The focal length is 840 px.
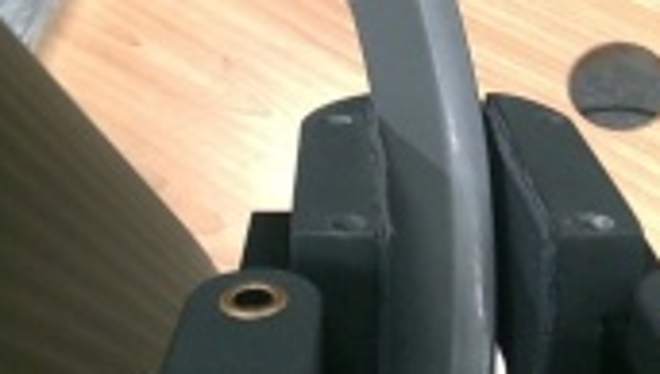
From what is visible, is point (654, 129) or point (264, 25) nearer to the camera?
point (654, 129)

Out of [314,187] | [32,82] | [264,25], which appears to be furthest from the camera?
[264,25]

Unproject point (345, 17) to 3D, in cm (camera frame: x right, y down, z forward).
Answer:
(0.9, -9.4, 45.8)

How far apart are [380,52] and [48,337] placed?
182 mm

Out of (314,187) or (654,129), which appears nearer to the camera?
(314,187)

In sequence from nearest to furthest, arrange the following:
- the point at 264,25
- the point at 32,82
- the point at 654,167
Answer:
the point at 32,82, the point at 654,167, the point at 264,25

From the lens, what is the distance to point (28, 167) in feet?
0.748

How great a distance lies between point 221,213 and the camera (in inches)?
16.92

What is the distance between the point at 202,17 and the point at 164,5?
28 mm

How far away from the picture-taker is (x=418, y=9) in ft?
0.300

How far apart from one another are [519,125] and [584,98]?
33.4 centimetres

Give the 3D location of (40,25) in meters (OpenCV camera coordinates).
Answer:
(-0.174, -0.098, 0.505)

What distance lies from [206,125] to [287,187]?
6.2cm

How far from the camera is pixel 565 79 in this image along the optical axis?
0.413m

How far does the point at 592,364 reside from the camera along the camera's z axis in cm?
7.6

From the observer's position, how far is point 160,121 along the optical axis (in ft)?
1.509

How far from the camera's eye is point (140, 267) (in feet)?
0.995

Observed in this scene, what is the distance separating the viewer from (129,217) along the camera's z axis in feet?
0.971

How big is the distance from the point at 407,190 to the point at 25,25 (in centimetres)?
46.3

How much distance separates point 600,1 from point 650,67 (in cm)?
4.5

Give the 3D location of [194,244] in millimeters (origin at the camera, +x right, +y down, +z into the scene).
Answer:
(-60, 25, 384)

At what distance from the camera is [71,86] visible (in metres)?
0.484
